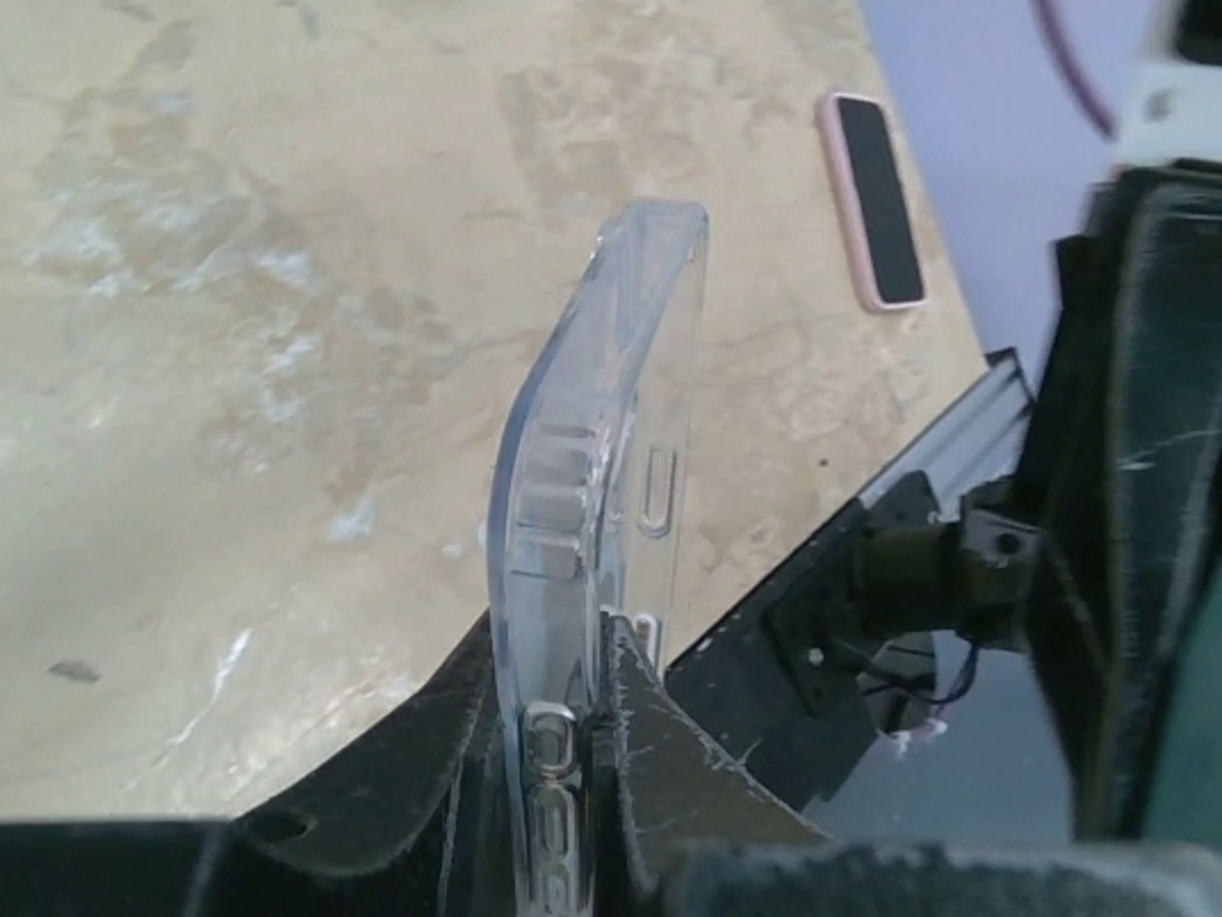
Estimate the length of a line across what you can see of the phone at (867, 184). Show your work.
Physical size ≈ 15.2 cm
Edges: (847, 95), (895, 309)
Size in the image = √((895 − 847)² + (309 − 95)²) = 219 px
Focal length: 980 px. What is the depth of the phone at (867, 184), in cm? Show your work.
Depth = focal length × physical size / size in the image = 980 × 15.2 / 219 = 68.0 cm
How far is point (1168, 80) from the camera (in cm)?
17.8
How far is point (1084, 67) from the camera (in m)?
0.671
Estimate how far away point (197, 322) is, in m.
0.355
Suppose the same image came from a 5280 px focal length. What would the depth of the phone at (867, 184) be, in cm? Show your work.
Depth = focal length × physical size / size in the image = 5280 × 15.2 / 219 = 366.5 cm
